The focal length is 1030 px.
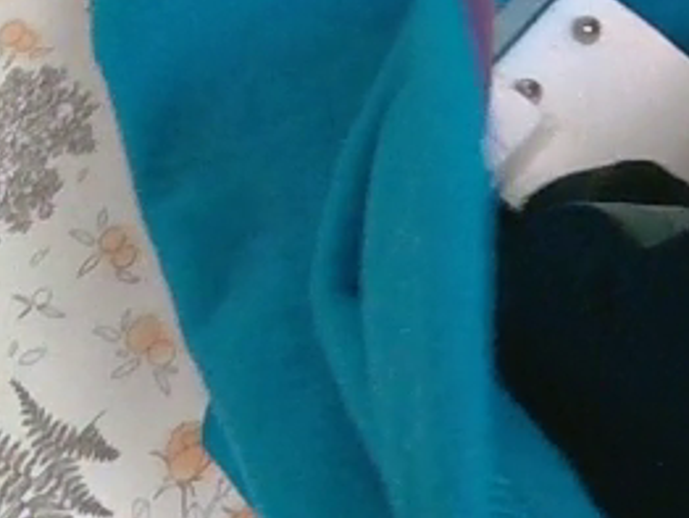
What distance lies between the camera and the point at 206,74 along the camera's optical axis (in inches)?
13.29

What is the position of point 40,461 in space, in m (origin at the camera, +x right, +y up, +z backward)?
(-0.101, -0.069, -0.367)

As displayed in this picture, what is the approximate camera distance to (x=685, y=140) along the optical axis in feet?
0.678

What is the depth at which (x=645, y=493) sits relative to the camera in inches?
4.06

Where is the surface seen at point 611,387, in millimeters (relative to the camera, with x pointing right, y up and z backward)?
(30, -14, -111)

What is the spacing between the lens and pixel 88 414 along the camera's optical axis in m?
0.366

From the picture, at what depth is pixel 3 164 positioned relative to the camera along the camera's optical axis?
40.1 centimetres

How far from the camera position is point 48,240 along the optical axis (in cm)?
38.7

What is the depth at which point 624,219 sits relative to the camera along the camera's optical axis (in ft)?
0.373

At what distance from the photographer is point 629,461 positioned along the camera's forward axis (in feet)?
0.349

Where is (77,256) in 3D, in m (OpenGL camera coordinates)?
(-0.092, 0.001, -0.382)

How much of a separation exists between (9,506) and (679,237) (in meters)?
0.315

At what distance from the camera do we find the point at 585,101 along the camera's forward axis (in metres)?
0.208
